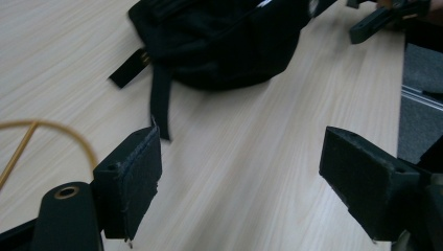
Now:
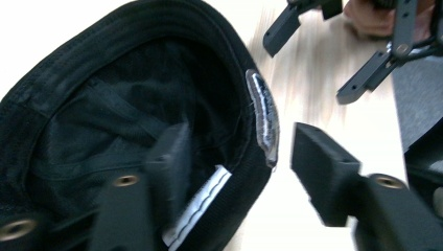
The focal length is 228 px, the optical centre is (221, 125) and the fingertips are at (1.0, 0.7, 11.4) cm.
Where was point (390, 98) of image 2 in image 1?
[399, 67]
